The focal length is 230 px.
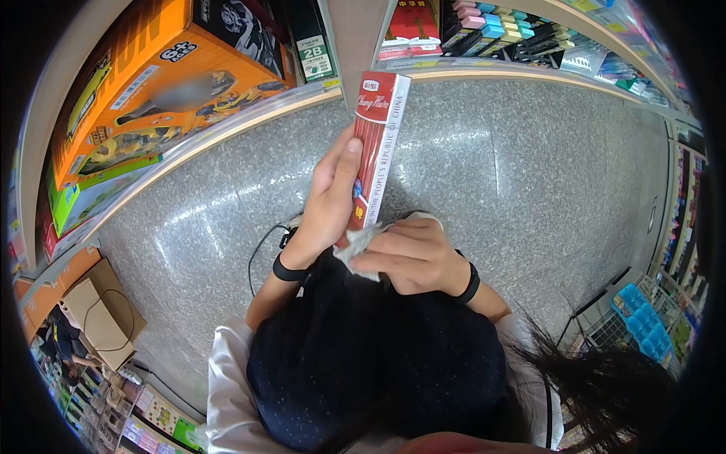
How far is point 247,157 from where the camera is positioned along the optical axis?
45.6cm

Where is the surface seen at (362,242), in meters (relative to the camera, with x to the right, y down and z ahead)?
(0.002, 0.017, 0.211)

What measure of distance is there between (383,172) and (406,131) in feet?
1.029

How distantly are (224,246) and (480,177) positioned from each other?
0.668 meters

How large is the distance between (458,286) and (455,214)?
1.036ft

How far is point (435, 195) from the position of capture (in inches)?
19.83

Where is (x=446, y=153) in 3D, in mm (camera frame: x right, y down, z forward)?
(187, -154, 468)

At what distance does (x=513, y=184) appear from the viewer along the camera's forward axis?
496 millimetres

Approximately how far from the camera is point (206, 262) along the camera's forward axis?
54.6 cm

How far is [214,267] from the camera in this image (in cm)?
55.5

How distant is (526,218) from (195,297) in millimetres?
1046

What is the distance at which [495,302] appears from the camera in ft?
0.895

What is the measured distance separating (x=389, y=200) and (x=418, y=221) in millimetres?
289

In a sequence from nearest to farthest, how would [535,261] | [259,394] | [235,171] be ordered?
1. [259,394]
2. [235,171]
3. [535,261]

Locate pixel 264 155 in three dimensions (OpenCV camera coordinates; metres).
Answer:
(-0.211, -0.149, 0.458)

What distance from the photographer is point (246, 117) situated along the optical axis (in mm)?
315

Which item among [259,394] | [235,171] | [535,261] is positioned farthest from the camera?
[535,261]

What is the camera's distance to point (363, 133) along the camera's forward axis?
0.185 m

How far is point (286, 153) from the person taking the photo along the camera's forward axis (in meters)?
0.458

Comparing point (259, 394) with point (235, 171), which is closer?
point (259, 394)

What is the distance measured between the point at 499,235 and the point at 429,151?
30.4 centimetres

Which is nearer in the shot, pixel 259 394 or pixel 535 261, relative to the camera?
pixel 259 394
